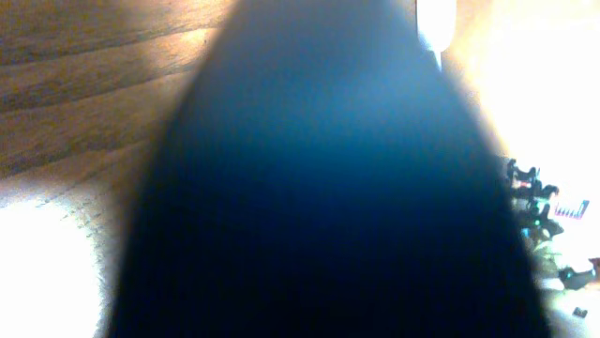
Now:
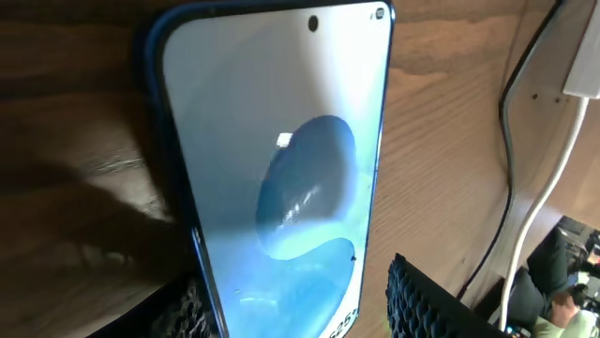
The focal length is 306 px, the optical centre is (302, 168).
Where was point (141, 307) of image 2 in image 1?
on the gripper
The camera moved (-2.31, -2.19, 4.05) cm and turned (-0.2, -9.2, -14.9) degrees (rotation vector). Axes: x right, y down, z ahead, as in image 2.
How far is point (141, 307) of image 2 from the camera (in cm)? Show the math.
Same point in image 1: it moves with the camera, so can't triangulate
Depth by eye ~ 6.5 cm
